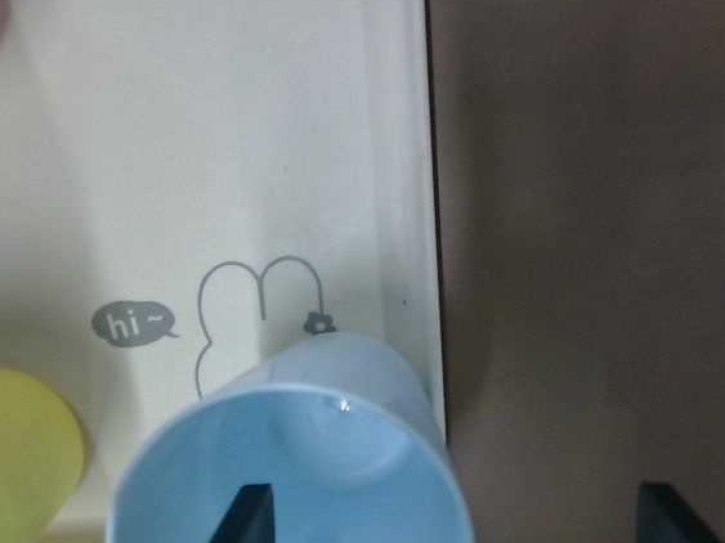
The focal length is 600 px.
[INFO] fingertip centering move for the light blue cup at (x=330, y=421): left by 4 centimetres, then up by 1 centimetre
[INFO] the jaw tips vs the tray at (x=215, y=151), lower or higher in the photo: lower
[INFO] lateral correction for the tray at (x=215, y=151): left by 8 centimetres
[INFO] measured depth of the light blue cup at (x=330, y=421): 20 centimetres
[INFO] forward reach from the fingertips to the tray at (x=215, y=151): 4 centimetres
